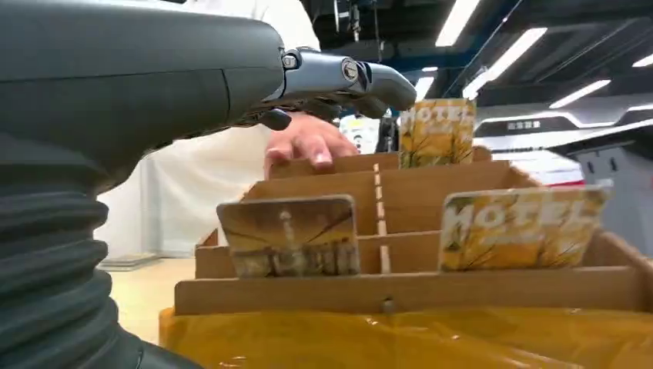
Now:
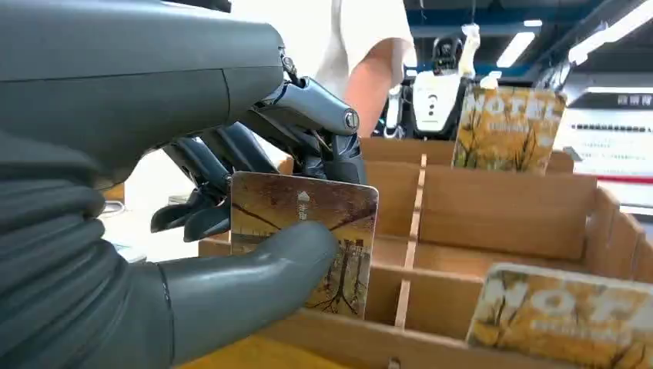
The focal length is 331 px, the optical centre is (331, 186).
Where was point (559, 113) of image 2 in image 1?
[472, 114]
